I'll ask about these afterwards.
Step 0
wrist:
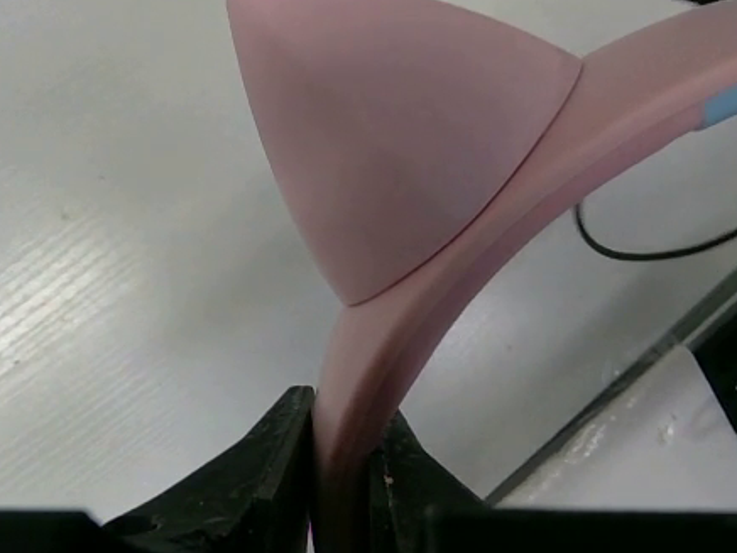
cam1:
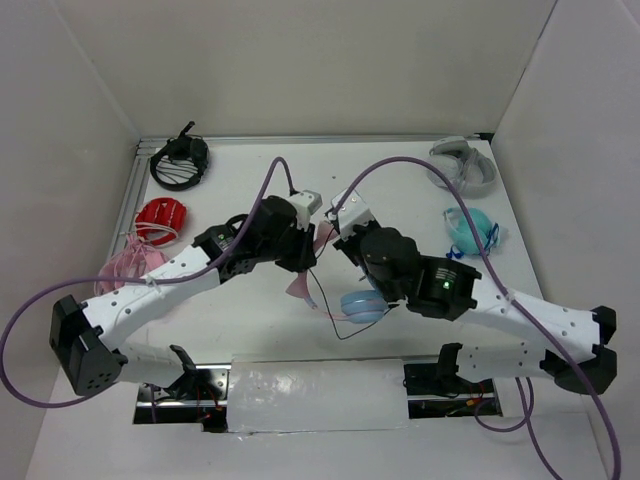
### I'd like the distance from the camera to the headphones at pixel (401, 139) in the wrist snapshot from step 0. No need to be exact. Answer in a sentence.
The headphones at pixel (401, 139) in the wrist snapshot from step 0 lies at roughly 0.10 meters from the camera.

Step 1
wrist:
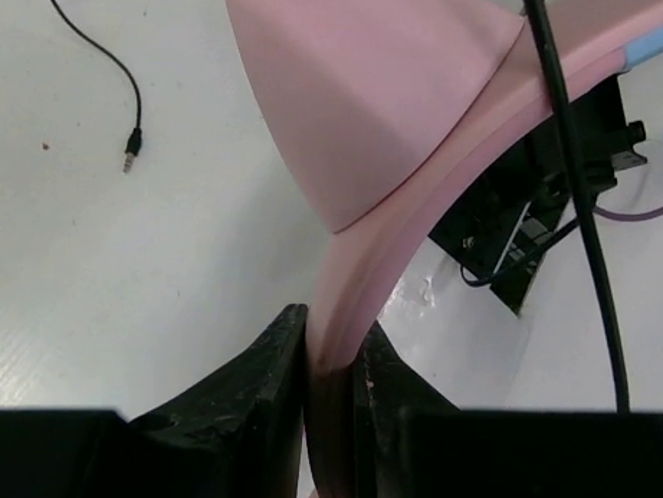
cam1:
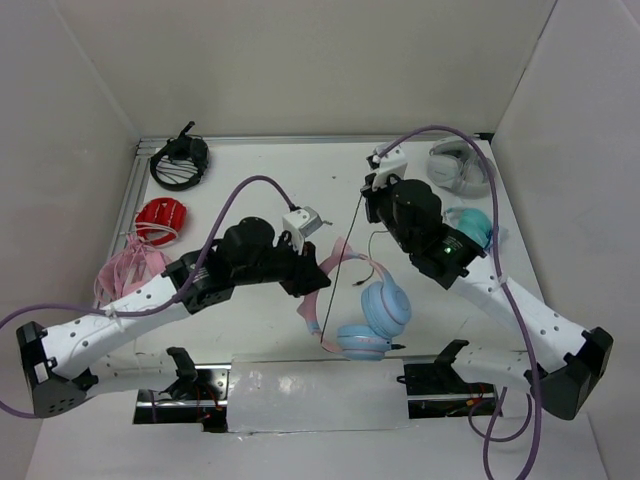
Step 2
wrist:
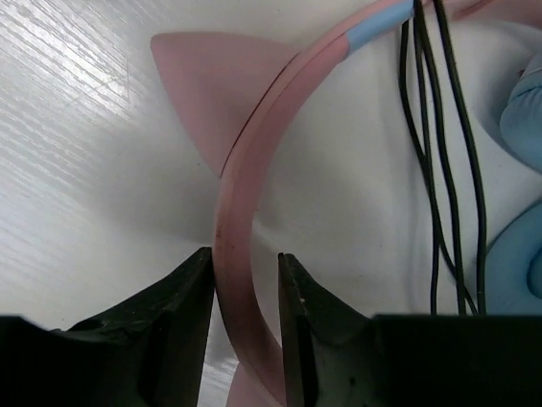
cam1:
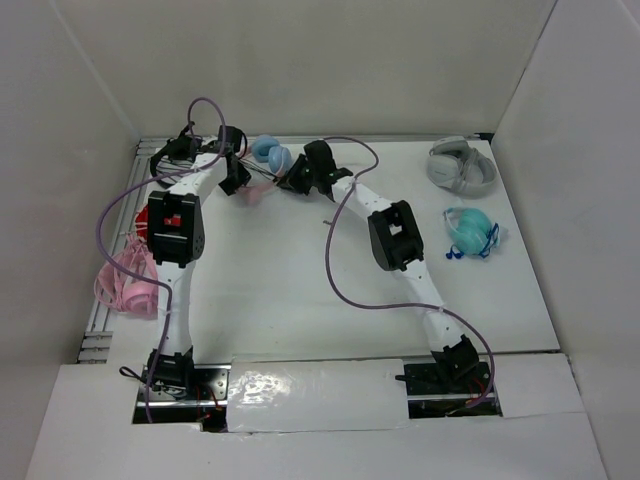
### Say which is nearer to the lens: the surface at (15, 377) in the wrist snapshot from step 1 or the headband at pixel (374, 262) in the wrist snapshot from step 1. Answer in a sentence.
Looking at the surface at (15, 377) in the wrist snapshot from step 1 and the headband at pixel (374, 262) in the wrist snapshot from step 1, what sits nearer the lens is the headband at pixel (374, 262) in the wrist snapshot from step 1.

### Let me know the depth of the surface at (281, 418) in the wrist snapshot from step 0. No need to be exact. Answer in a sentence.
The estimated depth of the surface at (281, 418) in the wrist snapshot from step 0 from the camera is 0.12 meters.

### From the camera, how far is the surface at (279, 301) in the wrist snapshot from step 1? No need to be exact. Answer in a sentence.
From where the picture was taken, the surface at (279, 301) in the wrist snapshot from step 1 is about 0.41 meters away.

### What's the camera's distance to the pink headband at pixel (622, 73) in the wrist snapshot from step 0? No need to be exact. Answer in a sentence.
By my estimate, the pink headband at pixel (622, 73) in the wrist snapshot from step 0 is 0.10 meters from the camera.

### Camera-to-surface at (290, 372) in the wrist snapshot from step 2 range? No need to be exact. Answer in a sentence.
The depth at the surface at (290, 372) in the wrist snapshot from step 2 is 0.10 meters.

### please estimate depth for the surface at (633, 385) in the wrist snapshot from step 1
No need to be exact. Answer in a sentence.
Relative to the camera, the surface at (633, 385) in the wrist snapshot from step 1 sits at a depth of 0.53 meters.

